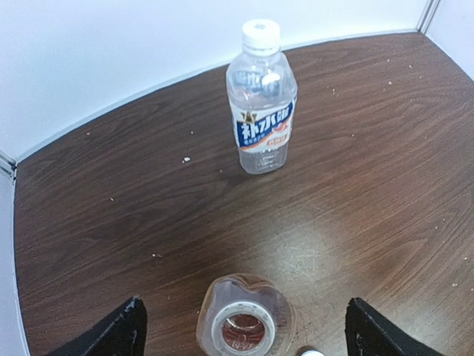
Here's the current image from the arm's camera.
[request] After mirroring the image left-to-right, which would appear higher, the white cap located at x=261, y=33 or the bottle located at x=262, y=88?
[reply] the white cap
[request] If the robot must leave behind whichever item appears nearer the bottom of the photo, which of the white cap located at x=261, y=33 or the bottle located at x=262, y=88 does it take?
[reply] the white cap
